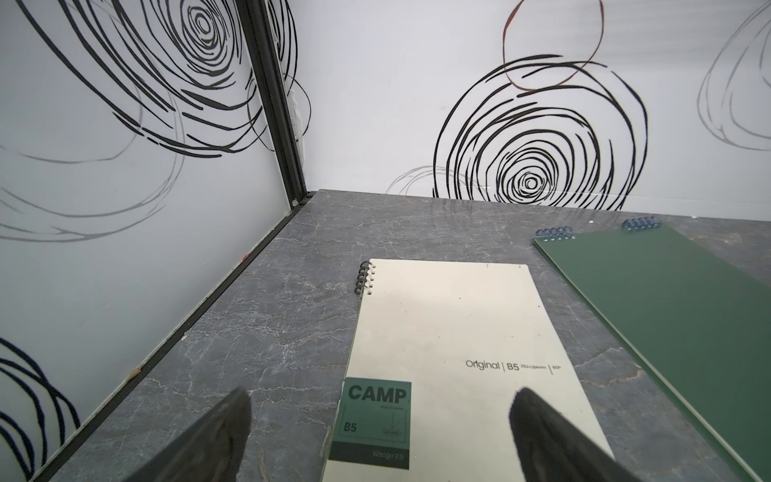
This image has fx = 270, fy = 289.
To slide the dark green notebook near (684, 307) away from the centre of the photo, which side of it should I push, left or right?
left

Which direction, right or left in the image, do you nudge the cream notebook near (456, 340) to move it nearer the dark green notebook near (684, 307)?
right

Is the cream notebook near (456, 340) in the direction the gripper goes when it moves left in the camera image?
no

